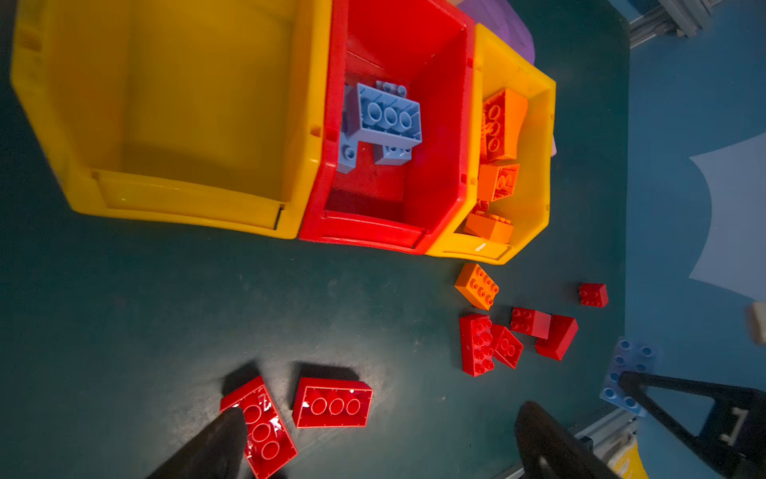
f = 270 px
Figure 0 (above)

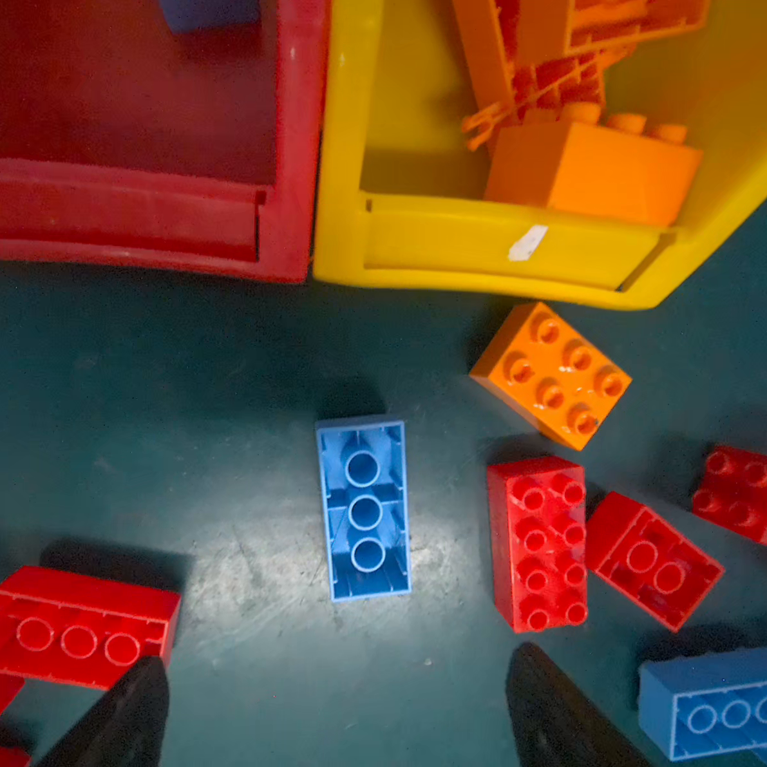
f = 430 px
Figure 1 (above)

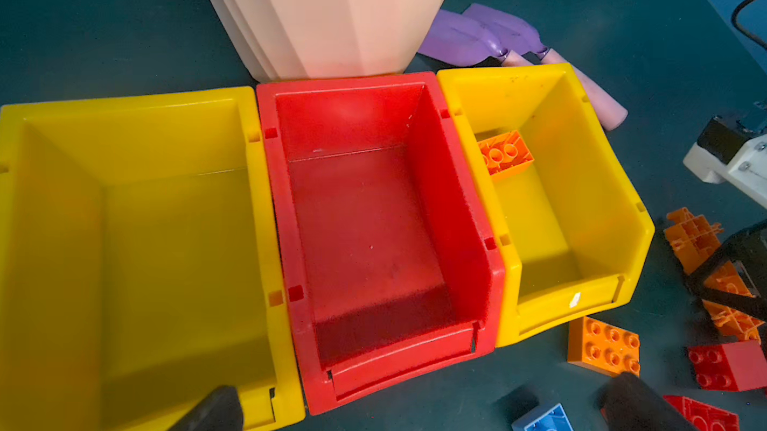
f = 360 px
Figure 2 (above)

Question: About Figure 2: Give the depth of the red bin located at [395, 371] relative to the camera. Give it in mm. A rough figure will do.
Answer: 216

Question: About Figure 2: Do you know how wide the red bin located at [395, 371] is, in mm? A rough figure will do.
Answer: 118

